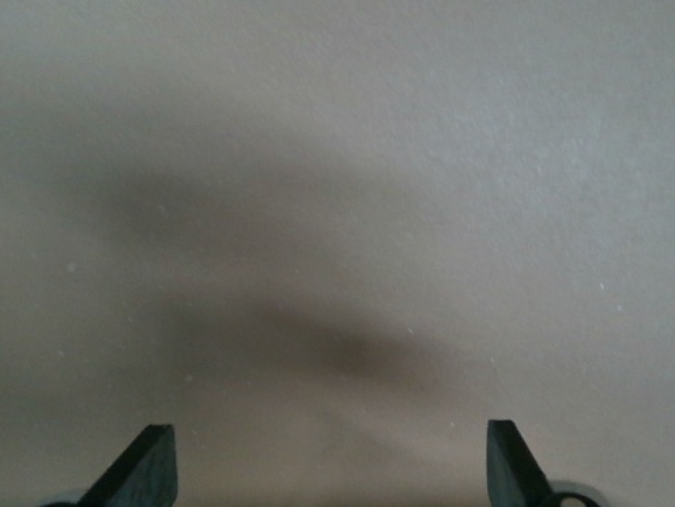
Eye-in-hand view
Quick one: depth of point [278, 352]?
Close to 212 millimeters.

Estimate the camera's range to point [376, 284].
About 204 millimeters from the camera.

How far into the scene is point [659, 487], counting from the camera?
215 millimeters, roughly.

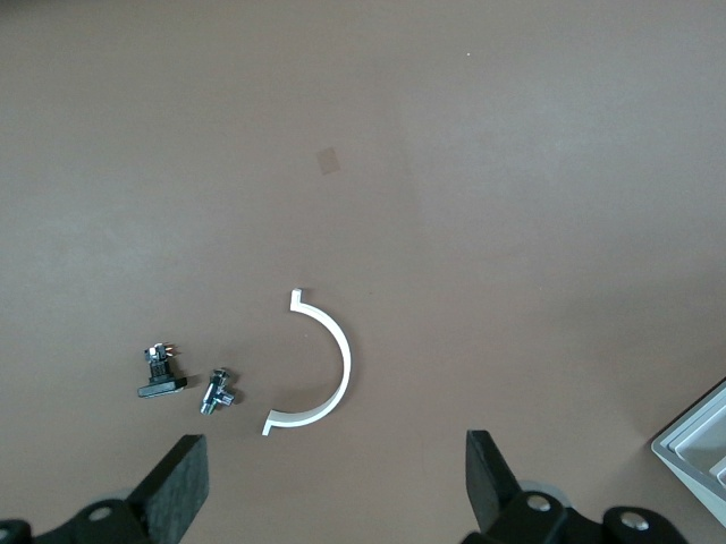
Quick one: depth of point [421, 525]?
Close to 587 millimeters.

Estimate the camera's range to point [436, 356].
About 566 millimeters from the camera.

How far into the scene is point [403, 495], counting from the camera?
584 millimeters, roughly.

